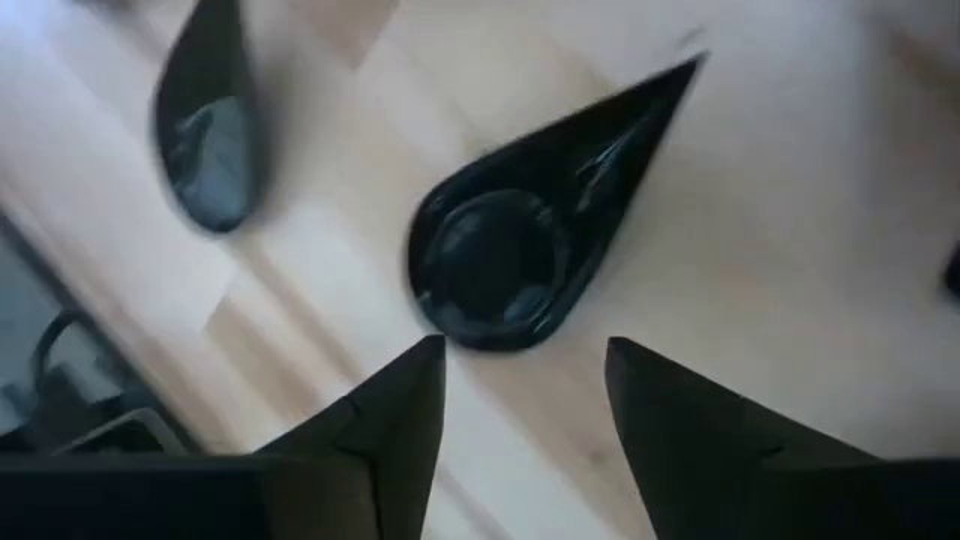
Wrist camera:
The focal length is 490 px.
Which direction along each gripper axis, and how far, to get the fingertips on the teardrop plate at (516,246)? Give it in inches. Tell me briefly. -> 0.0 in left, 0.7 in up and 1.0 in forward.
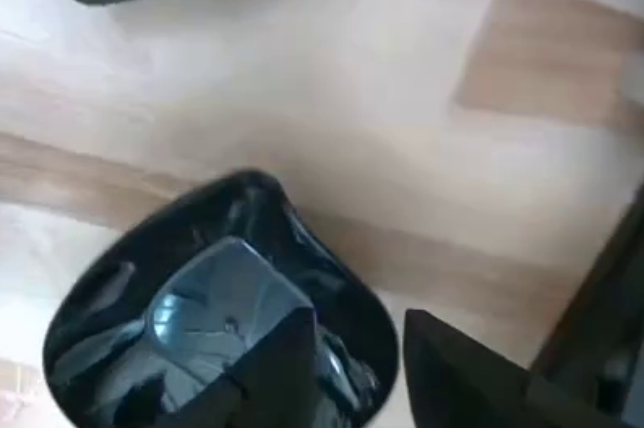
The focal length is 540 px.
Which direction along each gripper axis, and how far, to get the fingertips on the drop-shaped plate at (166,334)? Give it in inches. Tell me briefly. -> 1.7 in left, 0.4 in down and 0.5 in forward.
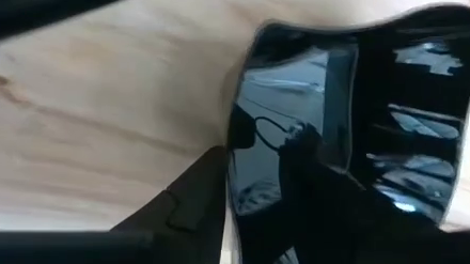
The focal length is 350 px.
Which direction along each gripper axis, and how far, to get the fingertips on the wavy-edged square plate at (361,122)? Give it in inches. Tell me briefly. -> 1.5 in right, 0.4 in up and 0.5 in forward.
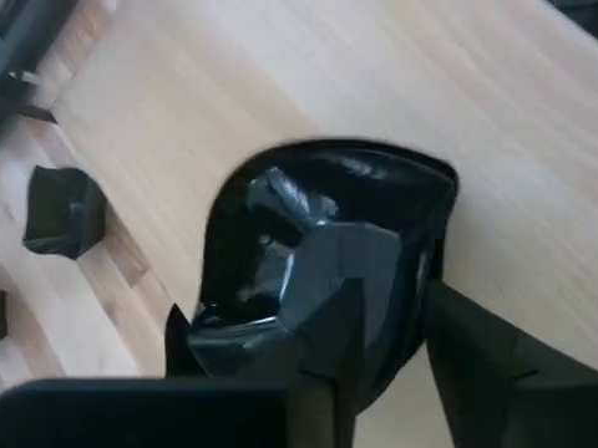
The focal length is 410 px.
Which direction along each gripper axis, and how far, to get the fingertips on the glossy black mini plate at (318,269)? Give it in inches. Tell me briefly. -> 0.9 in left, 0.1 in up and 0.4 in forward.
